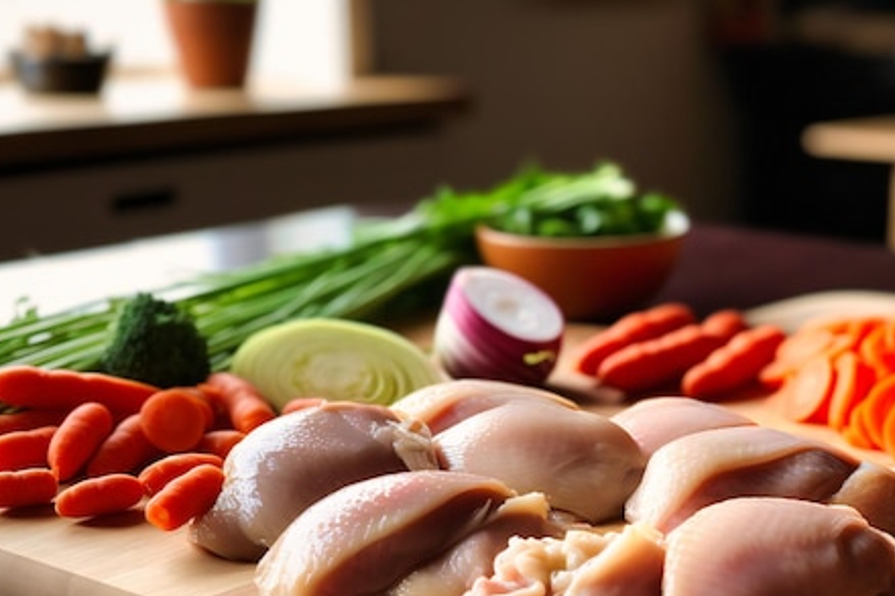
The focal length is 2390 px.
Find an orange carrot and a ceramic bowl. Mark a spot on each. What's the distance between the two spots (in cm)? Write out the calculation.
Orange carrot: pixel (64, 389), depth ≈ 109.6 cm
Ceramic bowl: pixel (590, 267), depth ≈ 136.1 cm
Offset in the image plane ≈ 25.2 cm
Depth offset = 136.1 − 109.6 = 26.5 cm
Total distance = √(offset in the image plane² + depth offset²) = √(25.2² + 26.5²) = 36.6 cm
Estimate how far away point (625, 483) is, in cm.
102.2
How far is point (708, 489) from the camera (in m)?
0.977
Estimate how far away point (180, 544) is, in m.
0.995
